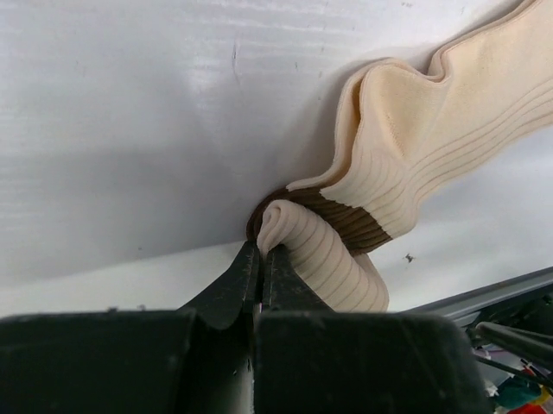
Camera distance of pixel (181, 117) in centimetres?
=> 11.0
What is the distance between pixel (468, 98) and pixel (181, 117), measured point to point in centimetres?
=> 11.9
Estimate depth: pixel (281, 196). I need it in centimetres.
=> 14.4
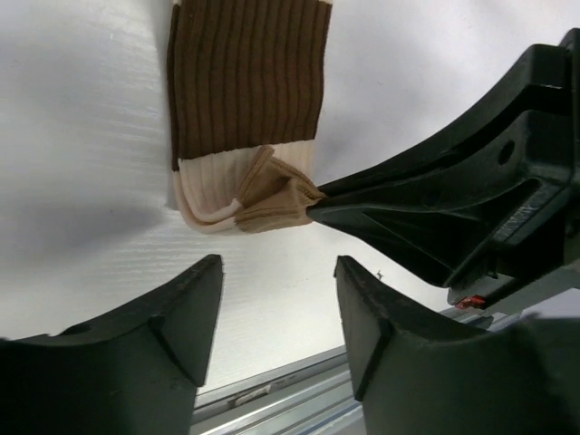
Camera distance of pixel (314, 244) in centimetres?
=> 23.6
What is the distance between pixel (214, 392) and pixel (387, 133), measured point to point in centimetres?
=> 20.9
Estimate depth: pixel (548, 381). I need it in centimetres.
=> 3.3
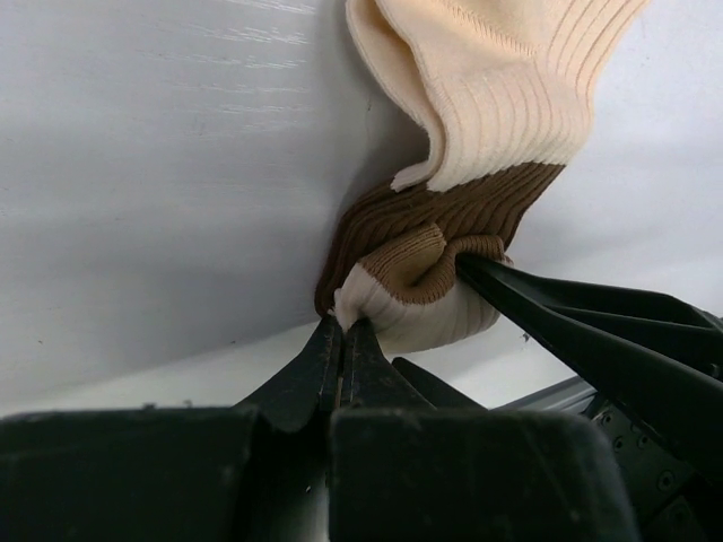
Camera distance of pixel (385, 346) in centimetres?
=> 14.6
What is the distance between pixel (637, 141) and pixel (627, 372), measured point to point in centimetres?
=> 13.1
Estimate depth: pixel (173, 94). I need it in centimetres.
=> 9.1
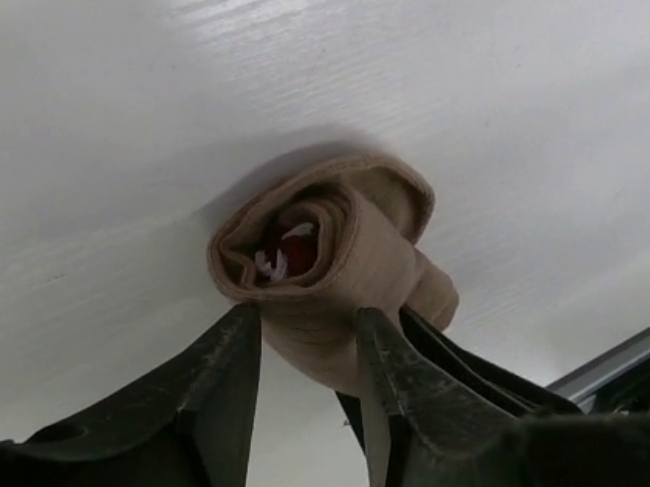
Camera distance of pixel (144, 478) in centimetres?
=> 6.8
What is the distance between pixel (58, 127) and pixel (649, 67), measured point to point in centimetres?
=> 20.9
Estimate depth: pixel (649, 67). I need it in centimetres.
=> 22.8
